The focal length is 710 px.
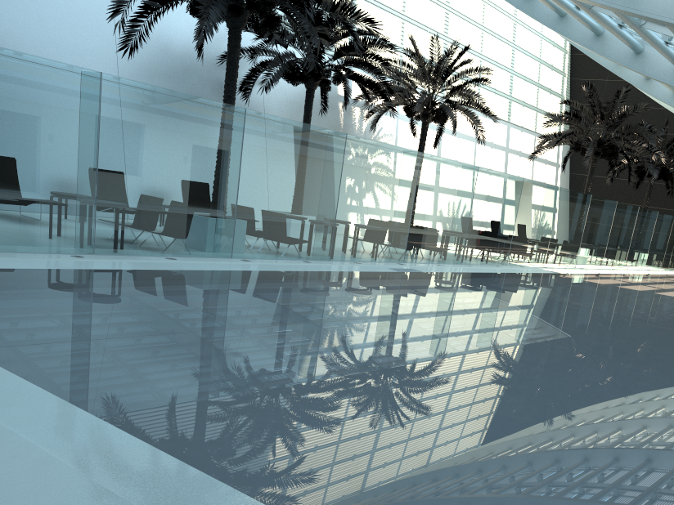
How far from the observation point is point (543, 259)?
24.4m

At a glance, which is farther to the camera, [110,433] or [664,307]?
[664,307]

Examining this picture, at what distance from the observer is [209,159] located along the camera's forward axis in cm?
1295

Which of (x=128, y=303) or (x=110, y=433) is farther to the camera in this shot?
(x=128, y=303)

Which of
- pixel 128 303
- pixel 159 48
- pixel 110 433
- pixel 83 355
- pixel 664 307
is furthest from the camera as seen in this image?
pixel 159 48

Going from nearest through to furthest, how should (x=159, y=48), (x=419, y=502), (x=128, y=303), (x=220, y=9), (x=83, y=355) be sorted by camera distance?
(x=419, y=502) < (x=83, y=355) < (x=128, y=303) < (x=220, y=9) < (x=159, y=48)

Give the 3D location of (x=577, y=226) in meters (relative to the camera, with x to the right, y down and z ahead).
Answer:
(8.66, -0.92, 26.07)

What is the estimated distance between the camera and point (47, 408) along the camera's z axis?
14.7ft

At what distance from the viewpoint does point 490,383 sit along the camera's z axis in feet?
22.3

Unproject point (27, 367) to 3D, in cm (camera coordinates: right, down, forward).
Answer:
(-230, 85, 532)

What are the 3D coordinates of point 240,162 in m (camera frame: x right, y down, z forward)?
(-1.72, -1.57, 13.50)

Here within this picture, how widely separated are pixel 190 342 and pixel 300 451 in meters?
2.75

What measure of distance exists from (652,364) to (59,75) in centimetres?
898

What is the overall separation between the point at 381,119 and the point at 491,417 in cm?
2278

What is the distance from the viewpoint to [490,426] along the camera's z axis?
5.40 meters

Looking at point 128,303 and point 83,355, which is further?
point 128,303

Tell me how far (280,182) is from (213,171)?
5.43 feet

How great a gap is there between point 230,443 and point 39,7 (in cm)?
1596

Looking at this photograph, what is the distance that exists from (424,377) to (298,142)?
8.64 m

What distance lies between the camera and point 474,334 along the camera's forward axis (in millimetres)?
9442

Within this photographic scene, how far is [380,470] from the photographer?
4182 mm

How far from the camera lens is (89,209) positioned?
1132cm

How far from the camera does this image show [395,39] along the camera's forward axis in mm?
28511
